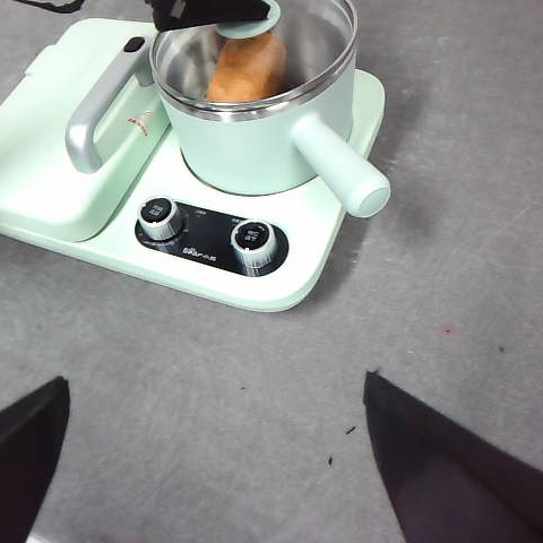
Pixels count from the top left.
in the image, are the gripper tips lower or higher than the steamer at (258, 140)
lower

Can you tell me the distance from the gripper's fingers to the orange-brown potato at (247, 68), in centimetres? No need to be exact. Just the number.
32

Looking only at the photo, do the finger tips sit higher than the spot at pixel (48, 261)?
no

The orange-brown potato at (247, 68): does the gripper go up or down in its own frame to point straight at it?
up

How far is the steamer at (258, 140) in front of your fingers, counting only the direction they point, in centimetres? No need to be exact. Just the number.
27

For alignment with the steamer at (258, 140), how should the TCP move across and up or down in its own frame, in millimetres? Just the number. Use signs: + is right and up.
[30, 26]

